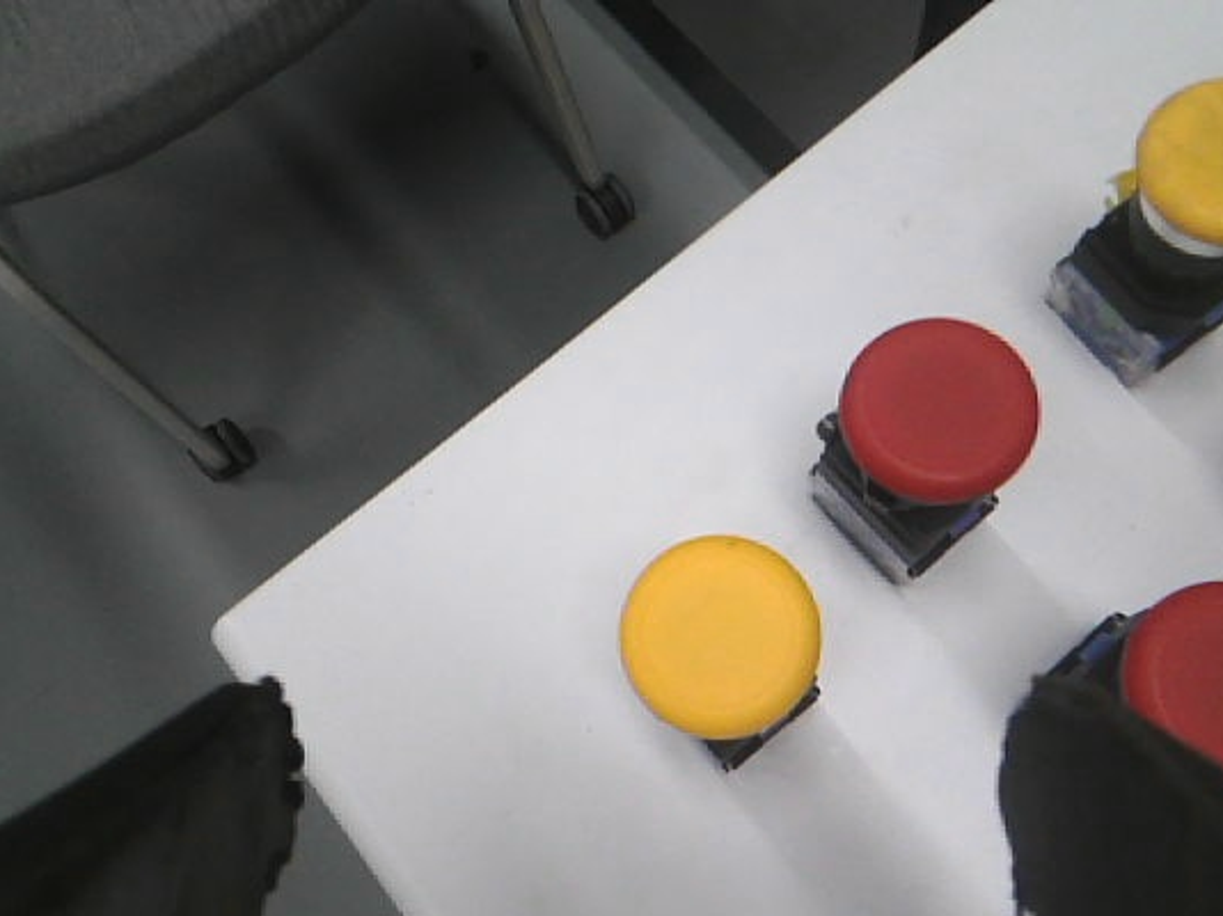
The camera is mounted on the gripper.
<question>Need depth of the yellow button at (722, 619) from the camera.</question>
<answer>The distance between the lens and the yellow button at (722, 619) is 23.0 cm.</answer>
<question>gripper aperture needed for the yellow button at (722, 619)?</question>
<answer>The real-world width of the yellow button at (722, 619) is close to 4.0 cm.</answer>
